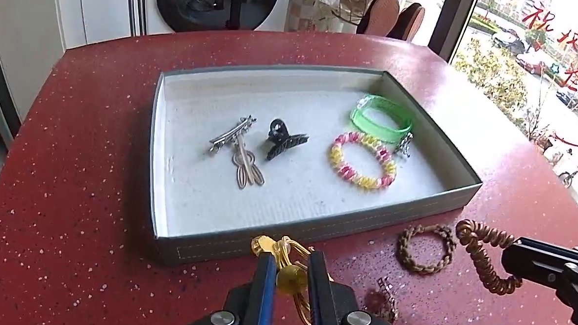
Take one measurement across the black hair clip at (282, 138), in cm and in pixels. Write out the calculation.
Actual size ≈ 3.0 cm
Endpoints: (273, 120), (288, 149)
Apparent size = sqrt((288 - 273)^2 + (149 - 120)^2) = 33 px
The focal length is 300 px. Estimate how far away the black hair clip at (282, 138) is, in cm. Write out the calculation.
Distance from the camera = focal length * actual size / apparent size = 300 * 3.0 / 33 = 27.3 cm
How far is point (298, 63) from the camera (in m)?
0.425
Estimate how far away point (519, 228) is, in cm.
27.5
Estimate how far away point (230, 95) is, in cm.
33.3
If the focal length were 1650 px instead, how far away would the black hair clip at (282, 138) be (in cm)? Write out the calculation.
Distance from the camera = focal length * actual size / apparent size = 1650 * 3.0 / 33 = 150.0 cm
